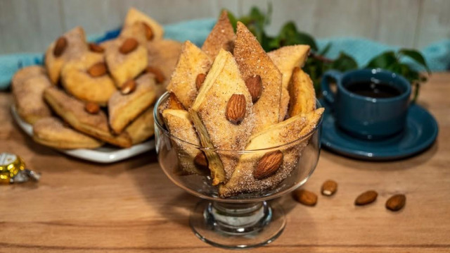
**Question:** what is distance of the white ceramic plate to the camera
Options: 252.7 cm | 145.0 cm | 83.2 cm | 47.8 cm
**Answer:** 83.2 cm

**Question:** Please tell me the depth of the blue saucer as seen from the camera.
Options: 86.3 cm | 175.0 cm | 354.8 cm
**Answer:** 86.3 cm

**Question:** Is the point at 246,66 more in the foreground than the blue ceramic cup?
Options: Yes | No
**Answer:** Yes

